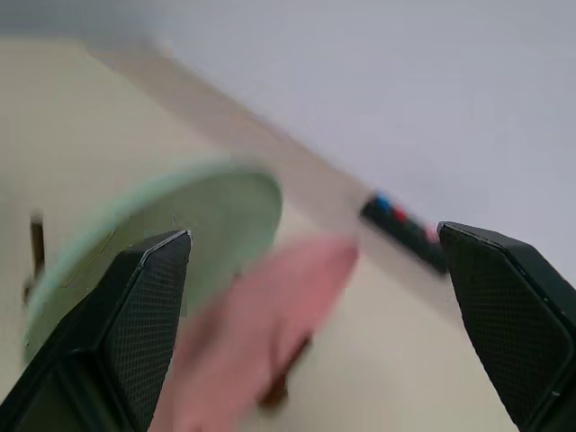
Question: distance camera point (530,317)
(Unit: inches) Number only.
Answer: 2.5

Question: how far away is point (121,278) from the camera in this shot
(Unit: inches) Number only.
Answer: 2.6

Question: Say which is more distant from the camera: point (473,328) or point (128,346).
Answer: point (473,328)

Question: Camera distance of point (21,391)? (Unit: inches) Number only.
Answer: 2.0

